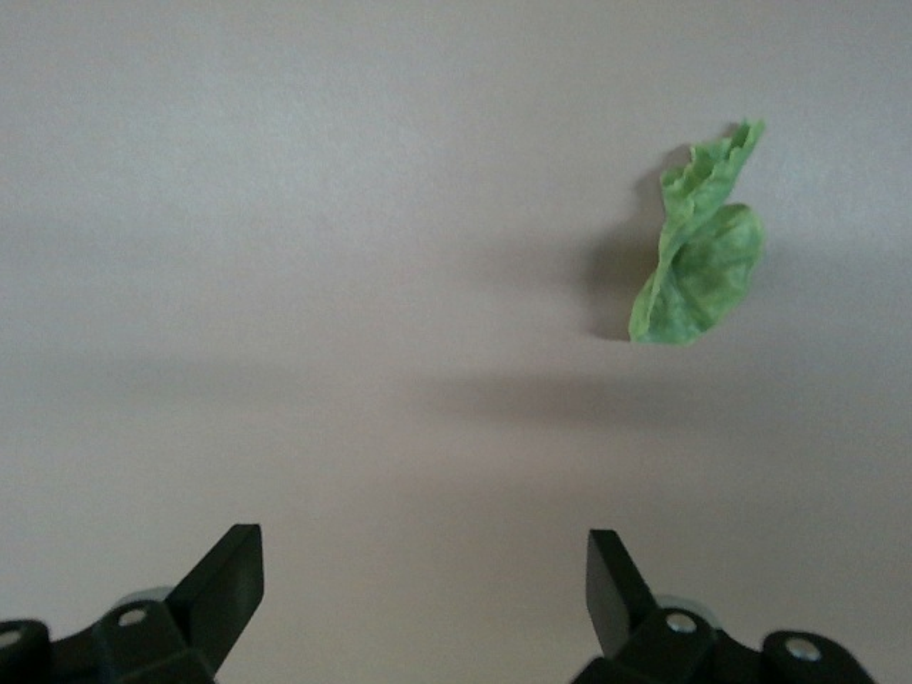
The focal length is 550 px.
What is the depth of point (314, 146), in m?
0.342
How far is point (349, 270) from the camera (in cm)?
36.0
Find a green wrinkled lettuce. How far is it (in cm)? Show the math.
Pixel: (710, 241)
Edges: (683, 344), (728, 138)
Span in pixels = √((728 − 683)² + (344 − 138)²) = 211 px
Physical span ≈ 12.8 cm
Distance from the camera = focal length × physical span ÷ span in pixels = 550 × 12.8 ÷ 211 = 33.4 cm
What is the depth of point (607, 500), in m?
0.396
